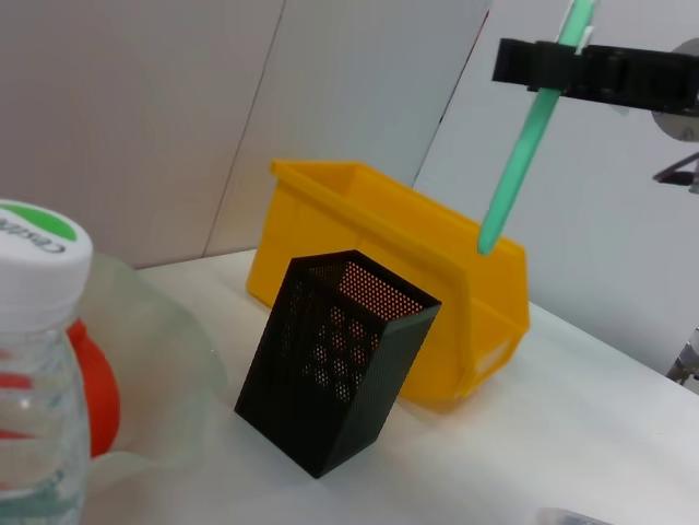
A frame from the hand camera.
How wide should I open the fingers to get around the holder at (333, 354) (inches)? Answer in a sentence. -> For the holder at (333, 354), the width is 4 inches.
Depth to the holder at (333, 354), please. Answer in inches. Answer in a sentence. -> The holder at (333, 354) sits 15 inches from the camera.
